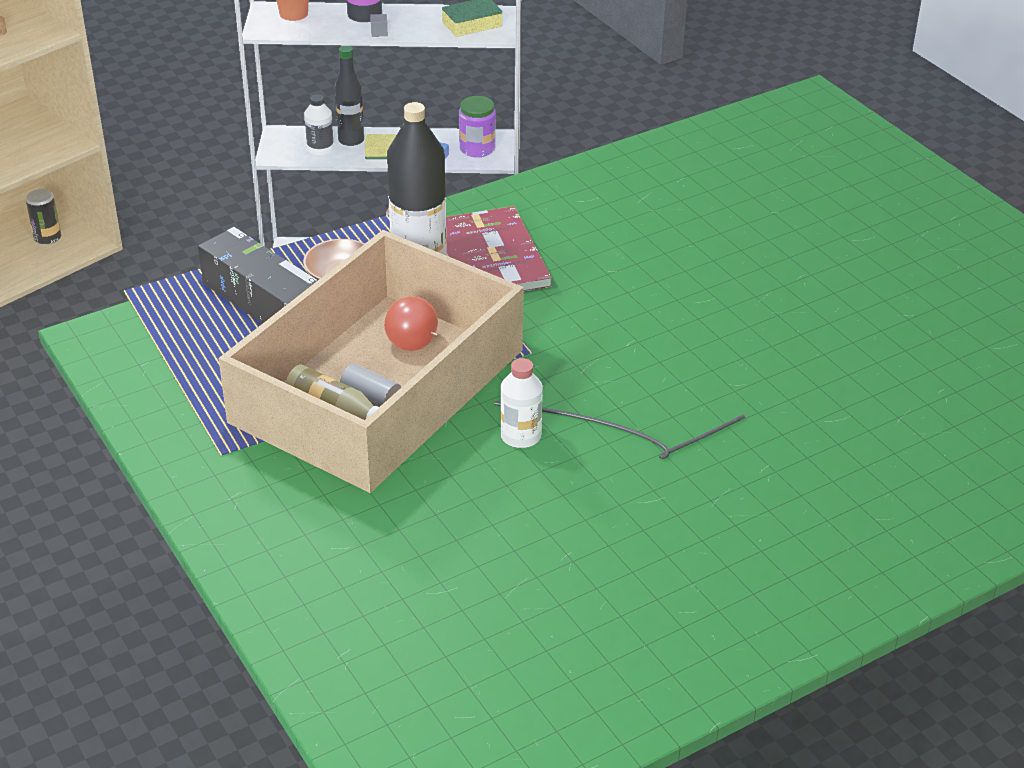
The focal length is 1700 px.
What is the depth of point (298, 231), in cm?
415.6
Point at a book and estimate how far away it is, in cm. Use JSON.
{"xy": [497, 246], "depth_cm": 276.2}
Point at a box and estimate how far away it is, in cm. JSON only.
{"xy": [250, 274], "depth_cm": 260.1}
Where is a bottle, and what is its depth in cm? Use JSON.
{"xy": [330, 391], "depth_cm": 243.0}
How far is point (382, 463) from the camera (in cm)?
234.0
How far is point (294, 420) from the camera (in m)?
2.351
